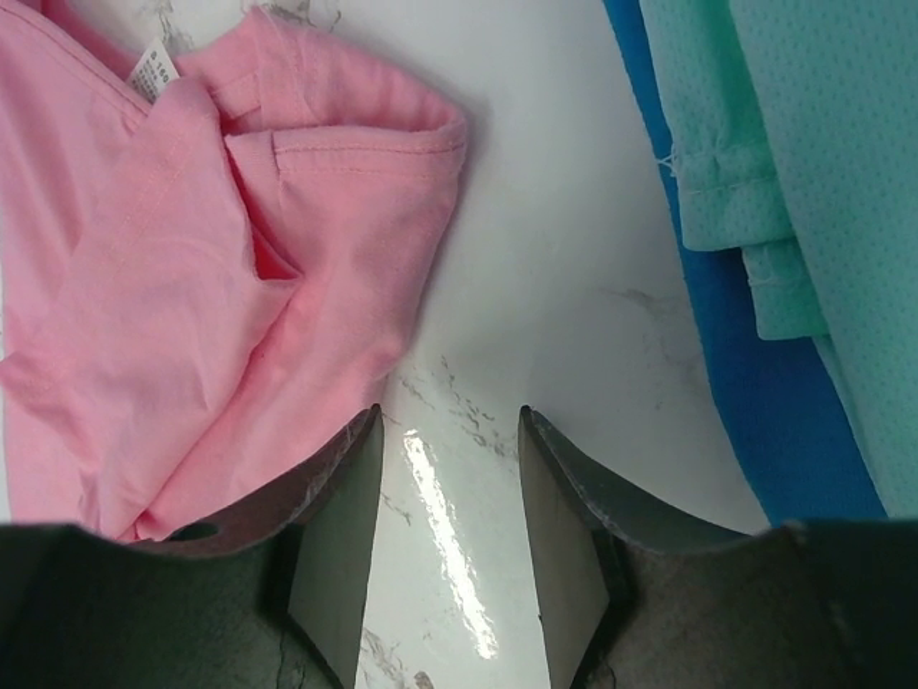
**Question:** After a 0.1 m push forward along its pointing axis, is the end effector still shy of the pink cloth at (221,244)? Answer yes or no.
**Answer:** No

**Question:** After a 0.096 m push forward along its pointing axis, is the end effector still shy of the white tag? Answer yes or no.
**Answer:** Yes

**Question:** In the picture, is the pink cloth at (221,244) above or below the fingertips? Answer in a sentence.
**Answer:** In the picture, the pink cloth at (221,244) is above the fingertips.

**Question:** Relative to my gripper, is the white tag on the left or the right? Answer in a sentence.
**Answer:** To grasp the white tag, the jaws have to slide left.

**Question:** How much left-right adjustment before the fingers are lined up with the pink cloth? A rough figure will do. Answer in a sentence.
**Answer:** The horizontal offset in the image from the tool tip to the pink cloth is 0.07 m left.

